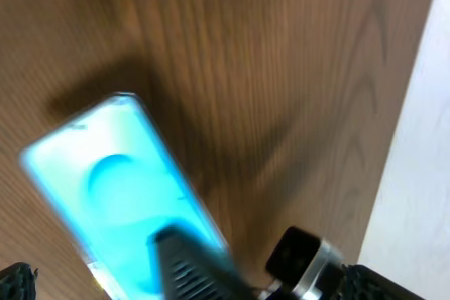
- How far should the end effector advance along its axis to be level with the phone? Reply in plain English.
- The phone: 3.8 inches.
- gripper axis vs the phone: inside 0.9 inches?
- No.
